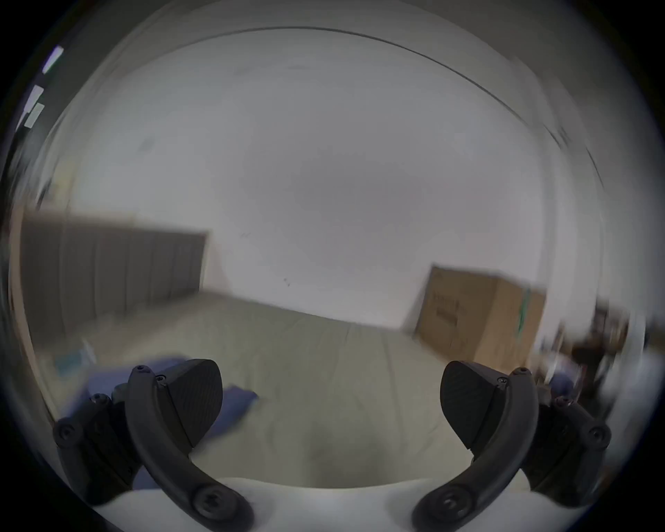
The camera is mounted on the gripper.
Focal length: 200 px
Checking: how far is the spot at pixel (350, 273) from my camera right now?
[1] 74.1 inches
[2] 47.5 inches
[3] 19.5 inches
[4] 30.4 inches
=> 2
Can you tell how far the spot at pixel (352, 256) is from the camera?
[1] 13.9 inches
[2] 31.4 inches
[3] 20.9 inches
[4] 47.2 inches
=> 4
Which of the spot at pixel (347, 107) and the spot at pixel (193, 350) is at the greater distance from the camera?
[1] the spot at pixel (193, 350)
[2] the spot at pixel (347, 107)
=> 2
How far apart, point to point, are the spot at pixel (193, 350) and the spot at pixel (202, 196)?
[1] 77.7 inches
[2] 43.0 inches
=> 2
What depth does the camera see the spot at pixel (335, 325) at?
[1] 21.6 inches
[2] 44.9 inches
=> 2
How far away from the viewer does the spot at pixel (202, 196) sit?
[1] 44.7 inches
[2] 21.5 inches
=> 1
